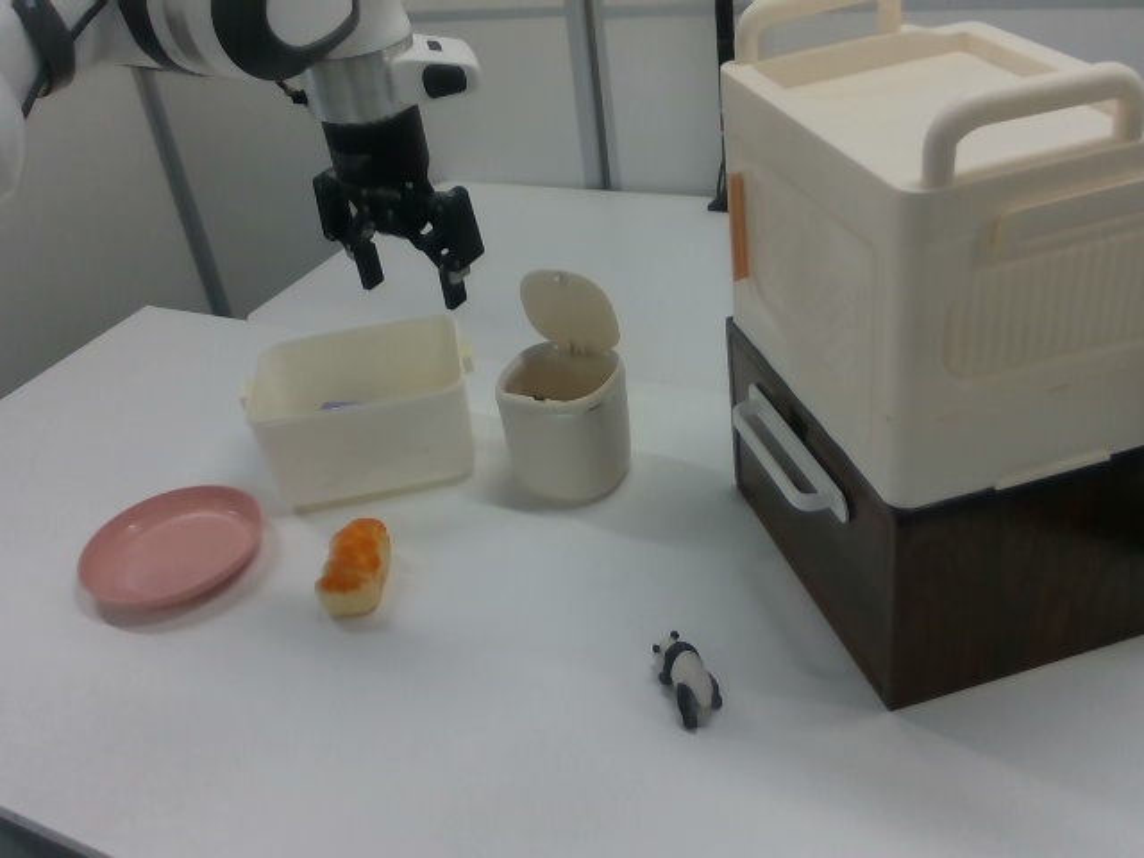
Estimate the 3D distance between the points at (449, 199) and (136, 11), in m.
0.247
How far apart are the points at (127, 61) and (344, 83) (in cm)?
14.4
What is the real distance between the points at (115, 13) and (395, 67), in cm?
18.6
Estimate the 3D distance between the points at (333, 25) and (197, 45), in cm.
8.6
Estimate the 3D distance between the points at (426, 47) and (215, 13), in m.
0.180
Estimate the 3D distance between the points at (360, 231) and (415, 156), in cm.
9.4
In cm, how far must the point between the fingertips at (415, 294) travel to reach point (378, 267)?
4.6
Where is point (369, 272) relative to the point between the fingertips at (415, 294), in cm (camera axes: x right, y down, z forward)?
-4.1, -2.0, 0.8
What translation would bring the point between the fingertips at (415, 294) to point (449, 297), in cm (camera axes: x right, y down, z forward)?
3.3, 0.8, -3.8
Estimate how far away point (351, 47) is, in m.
0.758
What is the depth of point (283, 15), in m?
0.676
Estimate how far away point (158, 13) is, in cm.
68.8
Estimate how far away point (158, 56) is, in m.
0.721
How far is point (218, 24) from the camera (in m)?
0.664
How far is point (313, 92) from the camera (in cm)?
78.8
